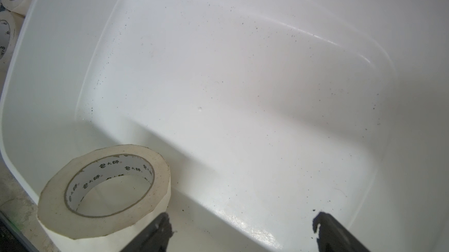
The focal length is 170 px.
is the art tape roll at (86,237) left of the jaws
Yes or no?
Yes.
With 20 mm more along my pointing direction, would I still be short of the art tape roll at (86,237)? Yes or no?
Yes.
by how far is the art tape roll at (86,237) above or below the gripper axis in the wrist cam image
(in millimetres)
65 mm down.
